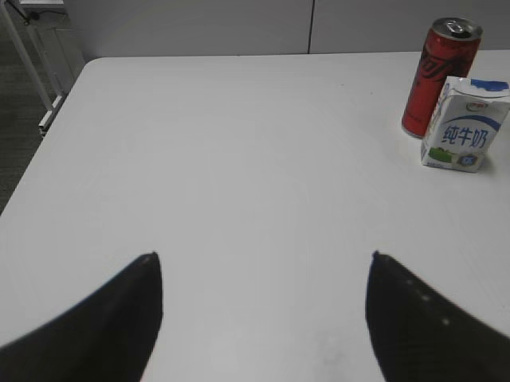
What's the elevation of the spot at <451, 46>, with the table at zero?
It's 0.132 metres up.
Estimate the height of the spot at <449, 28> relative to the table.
It's 0.145 metres up.
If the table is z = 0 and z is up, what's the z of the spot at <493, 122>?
Its height is 0.074 metres.
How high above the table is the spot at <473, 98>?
It's 0.099 metres up.
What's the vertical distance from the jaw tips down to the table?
The tips are 0.226 metres up.
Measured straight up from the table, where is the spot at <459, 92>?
It's 0.103 metres up.
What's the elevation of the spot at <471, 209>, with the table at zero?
Its height is 0.000 metres.
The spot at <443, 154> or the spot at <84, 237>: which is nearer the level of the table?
The spot at <84, 237> is lower.
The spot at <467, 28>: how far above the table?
Its height is 0.145 metres.
